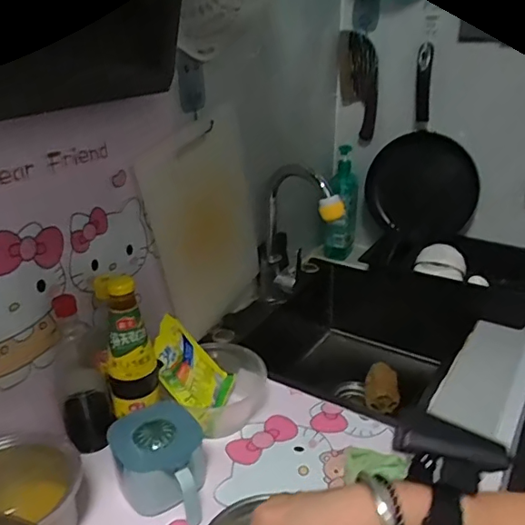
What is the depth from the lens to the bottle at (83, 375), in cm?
76.3
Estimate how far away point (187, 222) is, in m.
0.960
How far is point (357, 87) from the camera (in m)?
1.213
